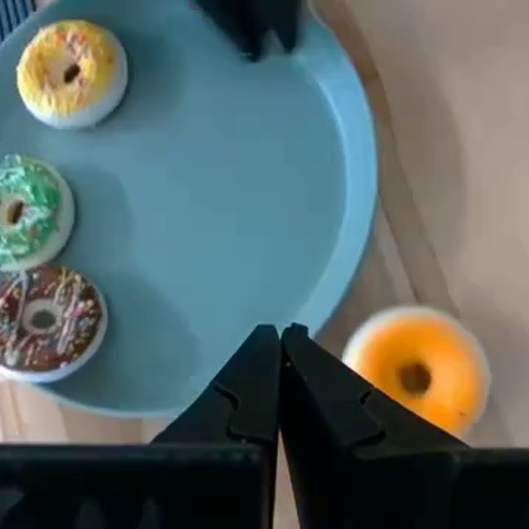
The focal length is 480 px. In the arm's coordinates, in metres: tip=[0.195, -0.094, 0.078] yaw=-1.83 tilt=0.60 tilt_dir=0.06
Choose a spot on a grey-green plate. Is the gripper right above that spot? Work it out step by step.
Grey-green plate: pixel (209, 221)
Spot straight below the gripper: (311, 360)
Error right in the image ≈ -0.040 m
Error up in the image ≈ 0.059 m
Image right, in the arm's axes = (cos(yaw), sin(yaw)) = (cos(-1.83), sin(-1.83)) = (-0.256, -0.967)
Image up, in the arm's axes = (-sin(yaw), cos(yaw)) = (0.967, -0.256)
Move = error right * image right + error up * image up = -0.040 * (-0.256, -0.967) + 0.059 * (0.967, -0.256) = (0.067, 0.024) m
New position = tip + move = (0.195, -0.094) + (0.067, 0.024) = (0.262, -0.070) m
Distance to move = sqrt(0.067^2 + 0.024^2) = 0.071 m
Lined up (within 0.02 m)? 0.071 >= 0.02, so no
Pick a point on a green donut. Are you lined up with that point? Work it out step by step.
Green donut: pixel (18, 210)
Spot straight below the gripper: (311, 360)
Error right in the image ≈ -0.122 m
Error up in the image ≈ 0.065 m
Image right, in the arm's axes = (cos(yaw), sin(yaw)) = (cos(-1.83), sin(-1.83)) = (-0.256, -0.967)
Image up, in the arm's axes = (-sin(yaw), cos(yaw)) = (0.967, -0.256)
Move = error right * image right + error up * image up = -0.122 * (-0.256, -0.967) + 0.065 * (0.967, -0.256) = (0.094, 0.101) m
New position = tip + move = (0.195, -0.094) + (0.094, 0.101) = (0.289, 0.007) m
Distance to move = sqrt(0.094^2 + 0.101^2) = 0.138 m
Lined up (within 0.02 m)? 0.138 >= 0.02, so no
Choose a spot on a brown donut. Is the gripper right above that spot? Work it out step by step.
Brown donut: pixel (41, 318)
Spot straight below the gripper: (311, 360)
Error right in the image ≈ -0.106 m
Error up in the image ≈ 0.018 m
Image right, in the arm's axes = (cos(yaw), sin(yaw)) = (cos(-1.83), sin(-1.83)) = (-0.256, -0.967)
Image up, in the arm's axes = (-sin(yaw), cos(yaw)) = (0.967, -0.256)
Move = error right * image right + error up * image up = -0.106 * (-0.256, -0.967) + 0.018 * (0.967, -0.256) = (0.045, 0.098) m
New position = tip + move = (0.195, -0.094) + (0.045, 0.098) = (0.240, 0.004) m
Distance to move = sqrt(0.045^2 + 0.098^2) = 0.108 m
Lined up (within 0.02 m)? 0.108 >= 0.02, so no
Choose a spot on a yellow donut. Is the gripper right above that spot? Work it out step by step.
Yellow donut: pixel (72, 72)
Spot straight below the gripper: (311, 360)
Error right in the image ≈ -0.099 m
Error up in the image ≈ 0.128 m
Image right, in the arm's axes = (cos(yaw), sin(yaw)) = (cos(-1.83), sin(-1.83)) = (-0.256, -0.967)
Image up, in the arm's axes = (-sin(yaw), cos(yaw)) = (0.967, -0.256)
Move = error right * image right + error up * image up = -0.099 * (-0.256, -0.967) + 0.128 * (0.967, -0.256) = (0.149, 0.063) m
New position = tip + move = (0.195, -0.094) + (0.149, 0.063) = (0.344, -0.031) m
Distance to move = sqrt(0.149^2 + 0.063^2) = 0.162 m
Lined up (within 0.02 m)? 0.162 >= 0.02, so no
